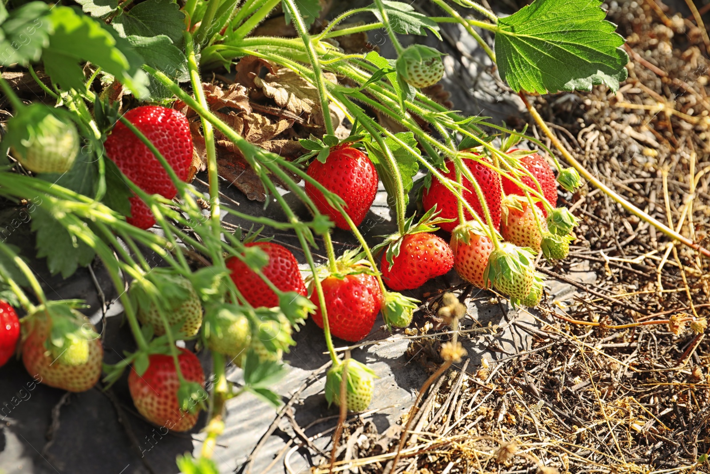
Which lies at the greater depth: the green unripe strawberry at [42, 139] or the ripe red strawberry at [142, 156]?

ripe red strawberry

